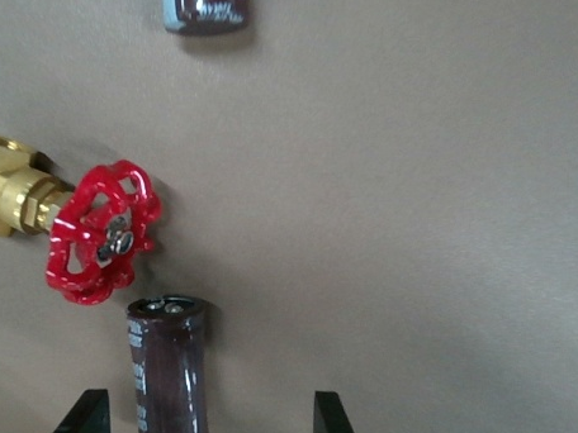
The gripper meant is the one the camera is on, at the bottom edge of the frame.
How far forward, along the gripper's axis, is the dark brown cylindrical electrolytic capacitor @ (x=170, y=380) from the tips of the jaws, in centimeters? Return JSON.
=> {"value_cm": 1.5}
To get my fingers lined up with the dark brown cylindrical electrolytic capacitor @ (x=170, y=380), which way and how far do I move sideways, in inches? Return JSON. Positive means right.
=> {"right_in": -0.6}
